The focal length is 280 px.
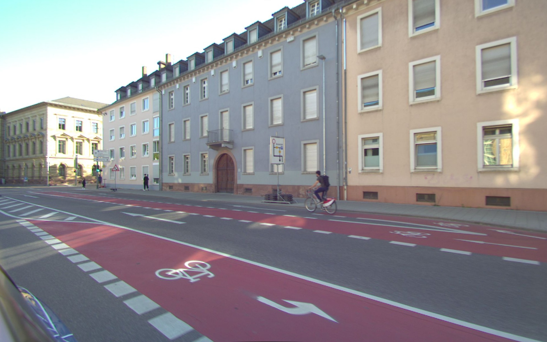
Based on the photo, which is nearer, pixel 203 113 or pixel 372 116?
pixel 372 116

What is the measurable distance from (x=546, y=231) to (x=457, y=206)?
224 inches

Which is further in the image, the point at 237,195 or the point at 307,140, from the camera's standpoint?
the point at 237,195

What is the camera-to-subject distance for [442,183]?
44.7 feet

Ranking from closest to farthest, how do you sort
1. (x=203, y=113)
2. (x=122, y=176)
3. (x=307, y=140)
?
(x=307, y=140) → (x=203, y=113) → (x=122, y=176)

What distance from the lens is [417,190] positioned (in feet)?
46.9

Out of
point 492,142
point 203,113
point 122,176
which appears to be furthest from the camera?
point 122,176

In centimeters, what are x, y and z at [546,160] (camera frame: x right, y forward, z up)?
(1096, 1126, 37)

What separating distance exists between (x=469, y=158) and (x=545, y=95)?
3.42 m

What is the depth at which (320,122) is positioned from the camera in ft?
59.3

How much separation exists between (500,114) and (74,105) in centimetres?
7336

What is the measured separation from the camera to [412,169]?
47.4ft

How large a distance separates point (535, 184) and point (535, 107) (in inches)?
119

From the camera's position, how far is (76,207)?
14245mm

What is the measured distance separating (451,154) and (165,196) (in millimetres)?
20968

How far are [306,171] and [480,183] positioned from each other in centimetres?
924

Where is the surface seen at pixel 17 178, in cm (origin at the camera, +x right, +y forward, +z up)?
(-5697, 6423, -182)

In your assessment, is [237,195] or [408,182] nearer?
[408,182]

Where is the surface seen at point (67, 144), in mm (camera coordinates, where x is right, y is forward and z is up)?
(-42682, 60143, 5201)

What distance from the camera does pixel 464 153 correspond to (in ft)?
42.8

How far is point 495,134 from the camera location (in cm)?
1247

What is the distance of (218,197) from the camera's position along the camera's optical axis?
22257 mm

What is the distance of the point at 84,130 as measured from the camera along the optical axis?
6292 cm
